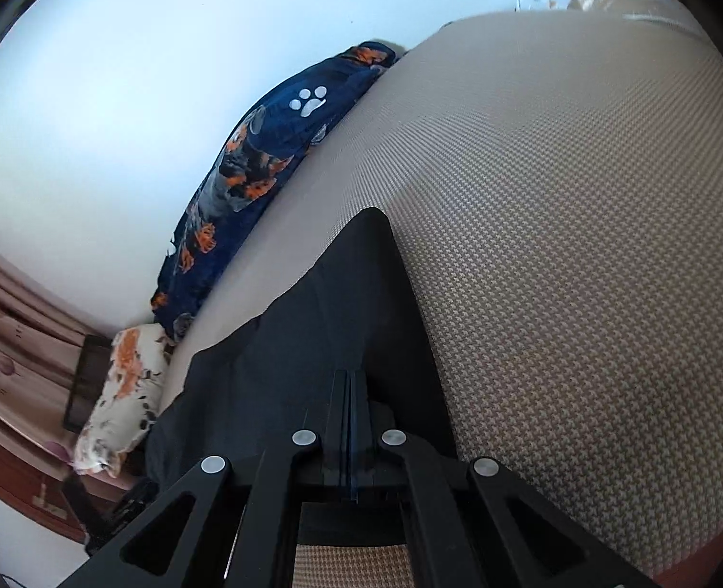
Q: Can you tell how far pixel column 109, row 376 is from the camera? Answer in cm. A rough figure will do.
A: 77cm
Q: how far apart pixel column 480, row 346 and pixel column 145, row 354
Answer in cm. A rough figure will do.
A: 105cm
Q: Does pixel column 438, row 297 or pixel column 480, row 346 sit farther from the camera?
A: pixel column 438, row 297
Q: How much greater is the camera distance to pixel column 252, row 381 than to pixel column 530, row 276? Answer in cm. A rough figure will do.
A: 11cm
